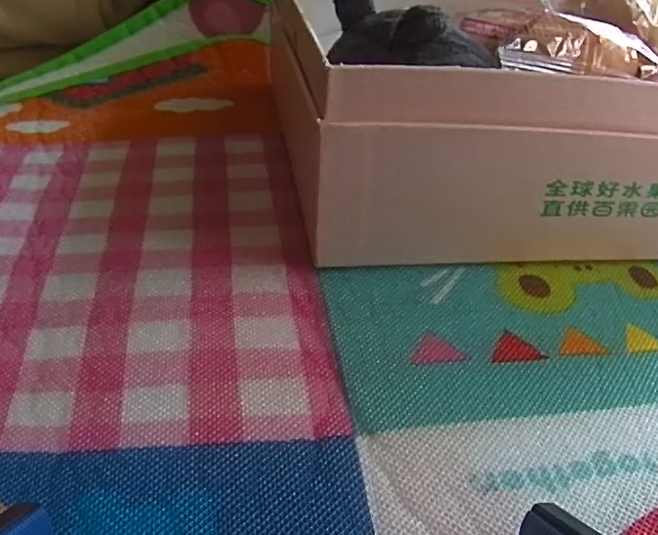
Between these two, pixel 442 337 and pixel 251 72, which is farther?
pixel 251 72

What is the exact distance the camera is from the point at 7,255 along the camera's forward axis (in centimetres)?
24.3

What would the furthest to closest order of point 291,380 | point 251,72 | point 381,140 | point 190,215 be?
point 251,72, point 190,215, point 381,140, point 291,380

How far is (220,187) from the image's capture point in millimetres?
293

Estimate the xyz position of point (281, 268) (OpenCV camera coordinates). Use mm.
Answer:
(-16, 0, 242)

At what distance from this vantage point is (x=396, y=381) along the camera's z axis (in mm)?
197

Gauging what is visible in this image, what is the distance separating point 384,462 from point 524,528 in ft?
0.15

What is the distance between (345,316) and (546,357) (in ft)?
0.20

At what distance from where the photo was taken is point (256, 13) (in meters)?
0.44

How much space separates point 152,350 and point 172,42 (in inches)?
11.11

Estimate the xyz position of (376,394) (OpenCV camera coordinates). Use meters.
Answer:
(0.013, 0.034, 0.193)

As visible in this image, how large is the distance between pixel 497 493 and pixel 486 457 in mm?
12

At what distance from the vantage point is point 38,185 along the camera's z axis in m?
0.29

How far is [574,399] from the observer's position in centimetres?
19.3

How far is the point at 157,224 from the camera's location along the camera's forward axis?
0.27 m

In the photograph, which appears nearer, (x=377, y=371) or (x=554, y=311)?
(x=377, y=371)

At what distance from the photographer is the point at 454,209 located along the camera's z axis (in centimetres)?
23.4

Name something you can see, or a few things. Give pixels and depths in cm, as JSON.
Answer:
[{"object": "pink cardboard box", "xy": [565, 184], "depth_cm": 23.4}, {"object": "dark grey plush toy", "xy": [404, 37], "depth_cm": 24.7}, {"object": "colourful mat", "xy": [126, 301], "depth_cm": 22.3}]
